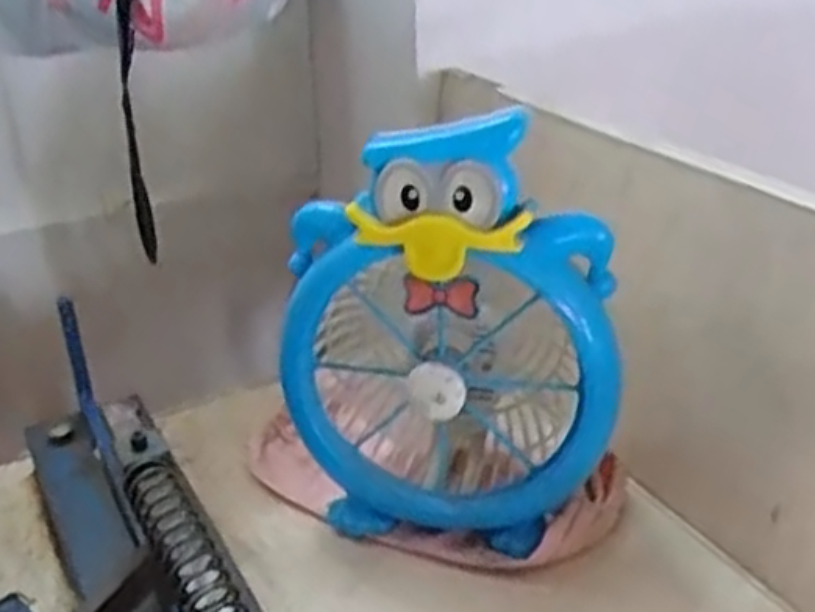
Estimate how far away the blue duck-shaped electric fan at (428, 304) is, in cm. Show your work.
Opposite edges: (510, 106), (510, 558)
True size ≈ 31.9 cm
Size in the image = 558 − 106 = 452 px
Focal length ≈ 1020 px
Depth = focal length × true size ÷ size in the image = 1020 × 31.9 ÷ 452 = 72.0 cm
